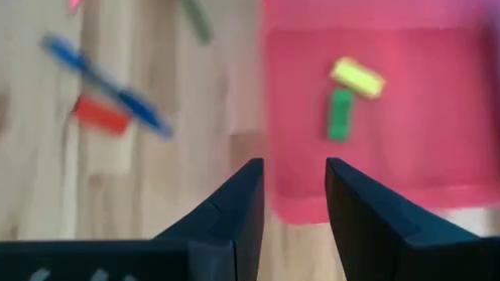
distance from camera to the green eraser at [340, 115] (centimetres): 31.1
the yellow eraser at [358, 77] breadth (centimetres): 2.5
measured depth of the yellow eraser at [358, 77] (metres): 0.318
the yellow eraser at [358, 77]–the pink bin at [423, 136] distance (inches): 3.6
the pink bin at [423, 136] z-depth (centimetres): 32.8
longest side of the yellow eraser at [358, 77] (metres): 0.056
